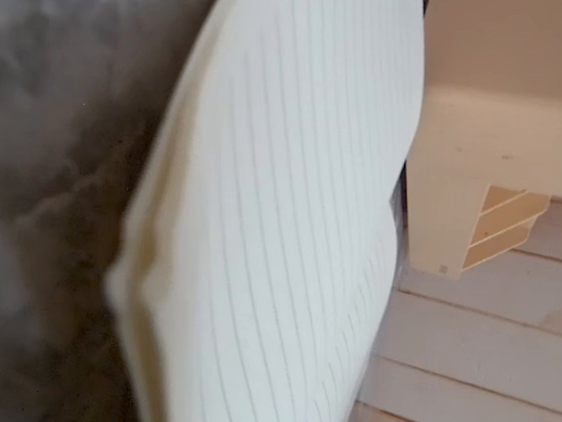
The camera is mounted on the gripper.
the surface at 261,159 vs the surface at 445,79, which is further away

The farther one is the surface at 445,79.

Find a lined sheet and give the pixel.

294,185

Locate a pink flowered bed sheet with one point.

I can't see the pink flowered bed sheet here.

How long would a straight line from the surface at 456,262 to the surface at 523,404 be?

Approximately 180 millimeters.

